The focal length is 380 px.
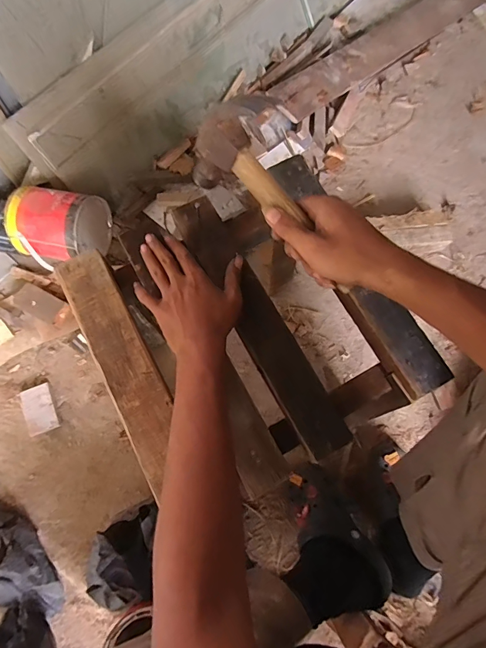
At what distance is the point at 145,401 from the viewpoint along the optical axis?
0.44 m

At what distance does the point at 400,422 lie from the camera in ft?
2.70

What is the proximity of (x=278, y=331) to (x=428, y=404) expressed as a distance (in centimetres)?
53.9

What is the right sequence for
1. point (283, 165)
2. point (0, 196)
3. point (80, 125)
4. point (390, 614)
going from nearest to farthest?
point (283, 165) → point (390, 614) → point (80, 125) → point (0, 196)

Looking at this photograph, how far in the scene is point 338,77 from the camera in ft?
3.44

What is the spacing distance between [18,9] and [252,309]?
751 mm

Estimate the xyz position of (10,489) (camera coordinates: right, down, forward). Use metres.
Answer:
(-0.471, 0.334, 0.778)

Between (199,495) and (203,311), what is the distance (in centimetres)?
20.0

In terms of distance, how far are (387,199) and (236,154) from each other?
2.591 feet

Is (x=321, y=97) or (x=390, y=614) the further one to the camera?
(x=321, y=97)

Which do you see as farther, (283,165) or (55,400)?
(55,400)

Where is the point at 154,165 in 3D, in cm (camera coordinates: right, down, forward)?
(-22.2, -39.6, 95.9)

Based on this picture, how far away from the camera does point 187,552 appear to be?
27.2 cm

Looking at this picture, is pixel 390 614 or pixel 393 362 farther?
pixel 390 614

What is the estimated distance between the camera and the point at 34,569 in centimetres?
70.2

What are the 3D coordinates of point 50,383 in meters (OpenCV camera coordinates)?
(-0.417, 0.129, 0.833)

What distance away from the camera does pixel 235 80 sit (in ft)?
3.35

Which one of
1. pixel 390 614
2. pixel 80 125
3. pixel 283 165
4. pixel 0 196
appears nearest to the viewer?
pixel 283 165

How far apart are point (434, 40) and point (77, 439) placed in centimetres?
146.7

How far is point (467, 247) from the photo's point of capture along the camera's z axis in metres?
0.95

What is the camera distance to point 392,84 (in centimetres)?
109.8

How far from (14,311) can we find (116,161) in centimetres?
42.5

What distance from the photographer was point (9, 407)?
817 millimetres
